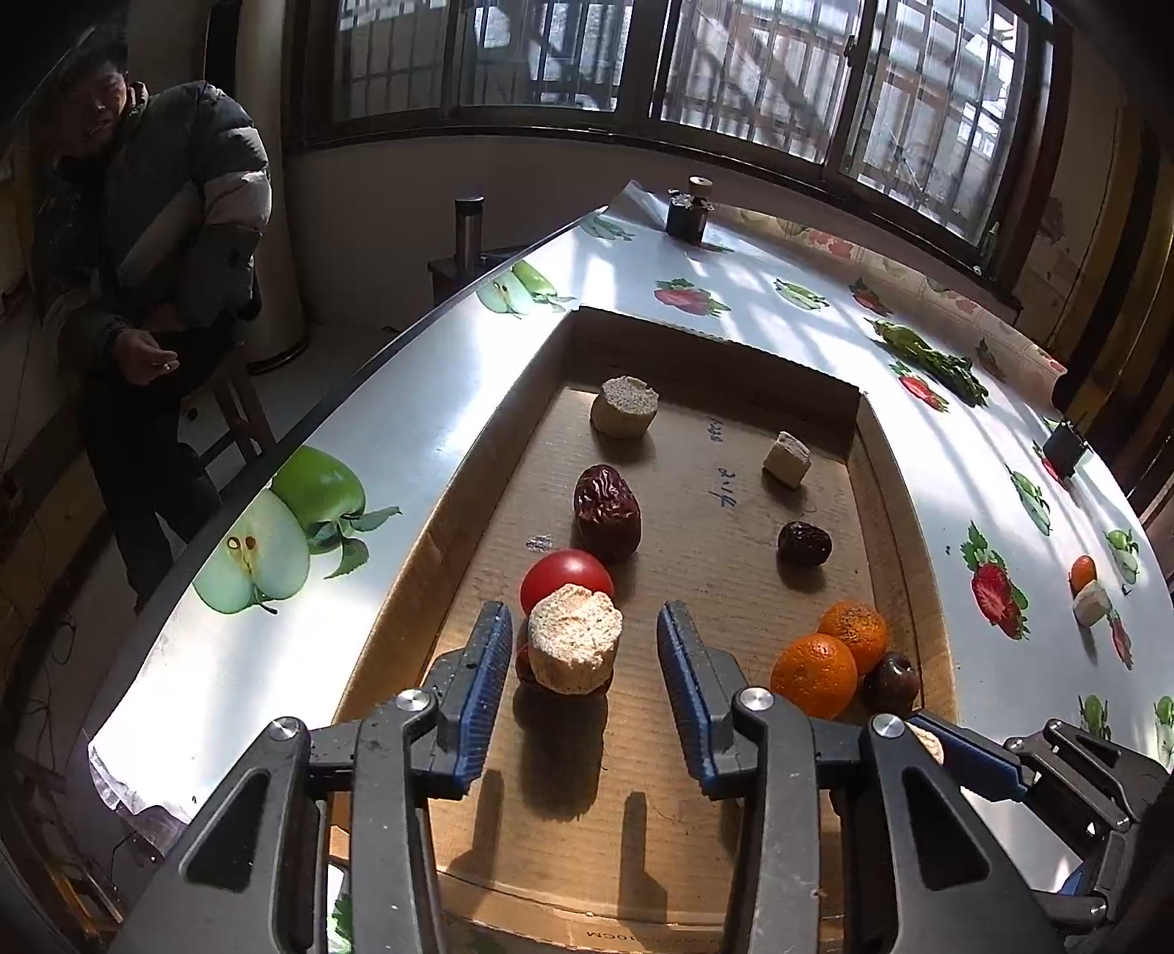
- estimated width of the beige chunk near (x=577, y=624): 0.025 metres
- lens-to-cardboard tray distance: 0.115 metres
